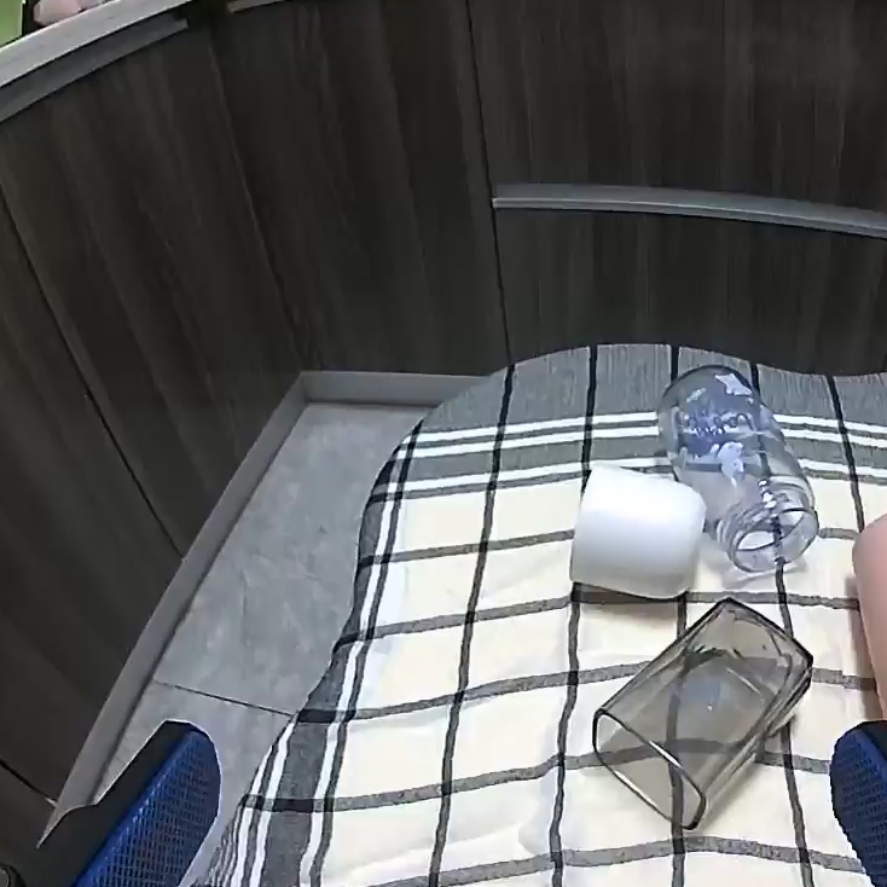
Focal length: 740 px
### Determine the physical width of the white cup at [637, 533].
Roughly 66 mm

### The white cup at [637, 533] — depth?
Roughly 386 mm

